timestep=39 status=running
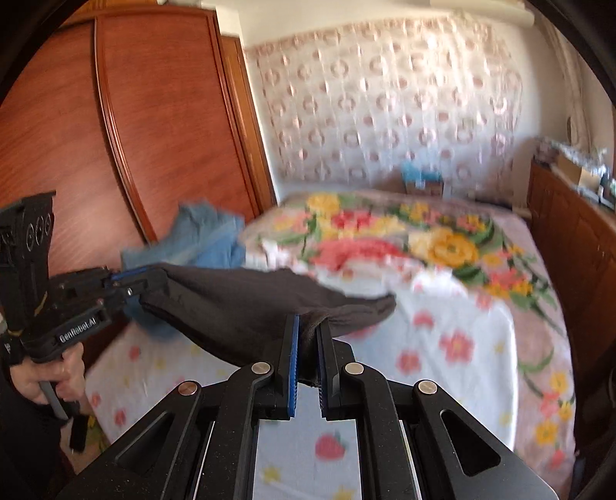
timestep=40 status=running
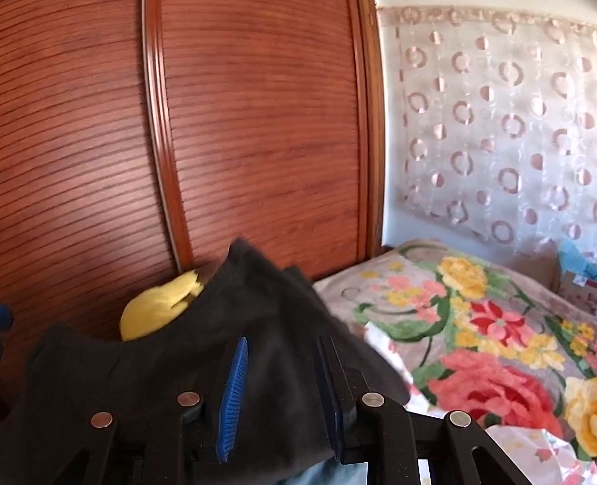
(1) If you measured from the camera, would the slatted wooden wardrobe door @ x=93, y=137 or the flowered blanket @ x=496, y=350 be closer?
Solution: The slatted wooden wardrobe door.
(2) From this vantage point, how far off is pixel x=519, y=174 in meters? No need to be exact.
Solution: Around 1.2 meters.
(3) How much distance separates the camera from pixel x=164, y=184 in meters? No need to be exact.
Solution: Around 0.6 meters.
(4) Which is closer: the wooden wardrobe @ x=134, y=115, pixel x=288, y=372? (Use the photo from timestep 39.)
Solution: Pixel x=288, y=372.
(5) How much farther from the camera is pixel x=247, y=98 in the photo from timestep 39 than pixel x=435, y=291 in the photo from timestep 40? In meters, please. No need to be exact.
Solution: 0.9 meters.
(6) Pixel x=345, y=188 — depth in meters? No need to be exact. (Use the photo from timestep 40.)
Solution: Around 1.0 meters.
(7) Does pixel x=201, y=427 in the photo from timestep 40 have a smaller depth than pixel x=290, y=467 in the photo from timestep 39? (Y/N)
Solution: Y.
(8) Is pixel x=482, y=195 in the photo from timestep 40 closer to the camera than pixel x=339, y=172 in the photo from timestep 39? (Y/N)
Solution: Y.
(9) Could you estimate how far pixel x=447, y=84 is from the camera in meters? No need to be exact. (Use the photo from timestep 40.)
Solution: Around 1.4 meters.
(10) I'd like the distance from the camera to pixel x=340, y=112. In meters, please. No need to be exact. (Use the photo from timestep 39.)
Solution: Around 1.7 meters.
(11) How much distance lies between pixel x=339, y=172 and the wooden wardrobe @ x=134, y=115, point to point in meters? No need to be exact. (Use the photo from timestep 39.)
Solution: Around 1.7 meters.
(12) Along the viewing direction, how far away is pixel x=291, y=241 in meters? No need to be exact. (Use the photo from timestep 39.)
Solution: Around 1.1 meters.
